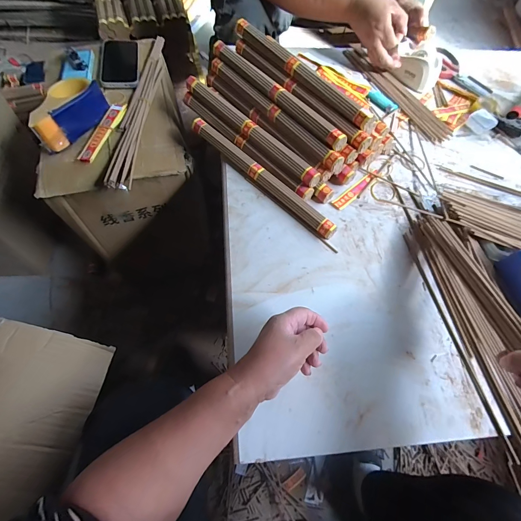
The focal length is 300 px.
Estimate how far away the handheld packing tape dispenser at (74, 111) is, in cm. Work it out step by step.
Opposite edges: (35, 135), (100, 87)
Physical size ~ 15.1 cm
Apparent size = sqrt((100 - 35)**2 + (135 - 87)**2) = 81 px
Distance from the camera = focal length * physical size / apparent size = 300 * 15.1 / 81 = 55.9 cm
